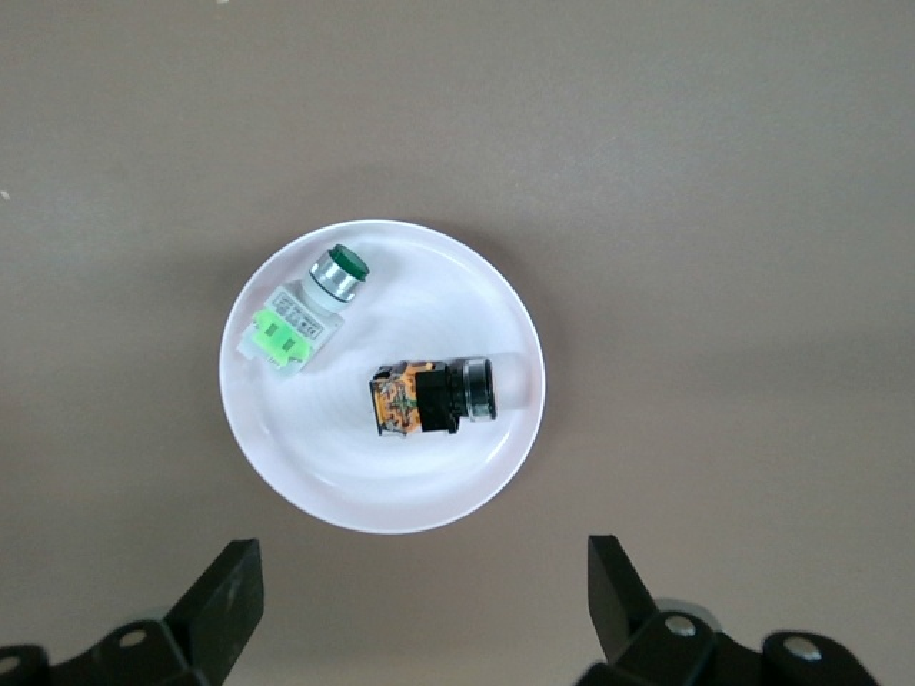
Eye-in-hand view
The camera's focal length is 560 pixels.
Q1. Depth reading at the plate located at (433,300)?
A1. Depth: 31.3 centimetres.

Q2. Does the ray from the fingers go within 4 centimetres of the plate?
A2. no

